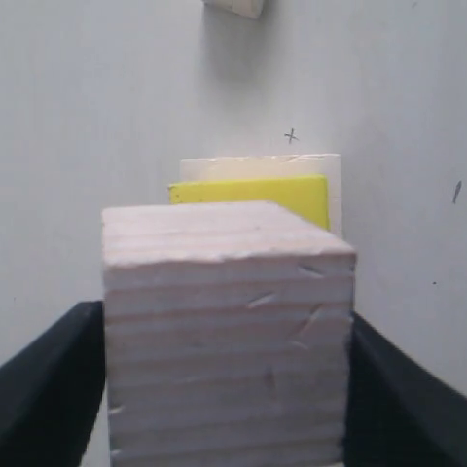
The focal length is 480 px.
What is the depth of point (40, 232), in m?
0.349
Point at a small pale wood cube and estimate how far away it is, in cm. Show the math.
Location: (230, 294)
Endpoints: (106, 334), (348, 334)
Size in pixels = 348 - 106 = 242 px
Actual size ≈ 4.9 cm
Depth = focal length * actual size / size in pixels = 480 * 4.9 / 242 = 9.7 cm
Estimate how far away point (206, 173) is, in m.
0.239
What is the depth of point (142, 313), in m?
0.088
